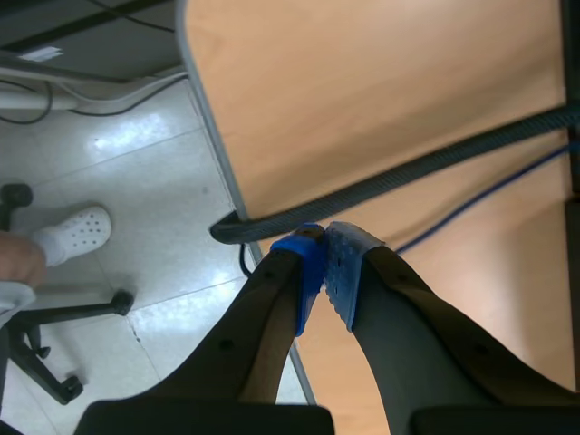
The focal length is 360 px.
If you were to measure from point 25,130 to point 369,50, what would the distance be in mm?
1050

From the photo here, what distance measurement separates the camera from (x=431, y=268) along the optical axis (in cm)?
28.1

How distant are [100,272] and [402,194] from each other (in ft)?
3.469

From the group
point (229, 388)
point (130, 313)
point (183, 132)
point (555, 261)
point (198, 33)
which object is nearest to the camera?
point (229, 388)

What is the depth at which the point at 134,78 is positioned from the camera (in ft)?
2.904

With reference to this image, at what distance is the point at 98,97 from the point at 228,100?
0.847m

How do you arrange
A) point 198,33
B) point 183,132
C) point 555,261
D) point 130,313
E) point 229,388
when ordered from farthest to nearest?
point 130,313 > point 183,132 > point 555,261 > point 198,33 > point 229,388

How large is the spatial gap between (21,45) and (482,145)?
0.590 metres

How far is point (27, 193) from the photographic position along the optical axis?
0.996m

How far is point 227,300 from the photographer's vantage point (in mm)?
1095

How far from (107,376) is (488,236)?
130.0cm

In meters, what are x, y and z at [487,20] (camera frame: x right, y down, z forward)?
(0.128, -0.134, 0.232)

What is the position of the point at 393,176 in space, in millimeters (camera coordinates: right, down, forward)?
(66, -31, 232)

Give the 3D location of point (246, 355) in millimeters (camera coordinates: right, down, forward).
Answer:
(-9, 24, 66)

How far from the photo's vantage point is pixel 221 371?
0.204 feet

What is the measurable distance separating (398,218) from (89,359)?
125.3 centimetres

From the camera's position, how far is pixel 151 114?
0.929 m

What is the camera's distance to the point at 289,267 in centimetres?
9.8

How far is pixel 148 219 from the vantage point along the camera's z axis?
1017 millimetres

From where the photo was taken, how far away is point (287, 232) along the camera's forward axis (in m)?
0.249

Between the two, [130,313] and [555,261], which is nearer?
[555,261]

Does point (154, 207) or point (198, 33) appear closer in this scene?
point (198, 33)

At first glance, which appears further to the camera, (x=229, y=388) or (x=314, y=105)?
(x=314, y=105)
